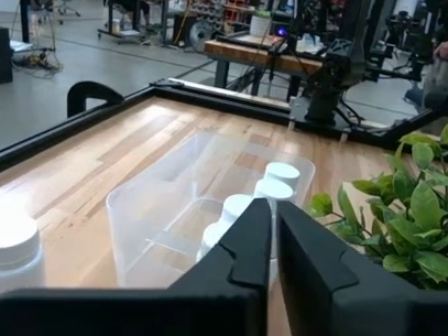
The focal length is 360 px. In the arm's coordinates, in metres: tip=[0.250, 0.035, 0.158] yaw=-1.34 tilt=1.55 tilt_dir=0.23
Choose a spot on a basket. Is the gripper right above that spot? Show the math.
Basket: at (165, 215)
Going straight down, the gripper lands: below the picture
Gap right in the picture ~ -0.072 m
Gap up in the picture ~ 0.237 m
Picture right, in the arm's axes = (cos(yaw), sin(yaw)) = (cos(-1.34), sin(-1.34)) = (0.229, -0.973)
Picture up, in the arm's axes = (-sin(yaw), cos(yaw)) = (0.973, 0.229)
Move = gap right * picture right + gap up * picture up = -0.072 * (0.229, -0.973) + 0.237 * (0.973, 0.229) = (0.214, 0.124) m
Goal = tip + move = (0.250, 0.035) + (0.214, 0.124) = (0.464, 0.159) m
Length of the move = sqrt(0.214**2 + 0.124**2) = 0.247 m
Lined up (within 0.02 m)? 0.247 >= 0.02, so no
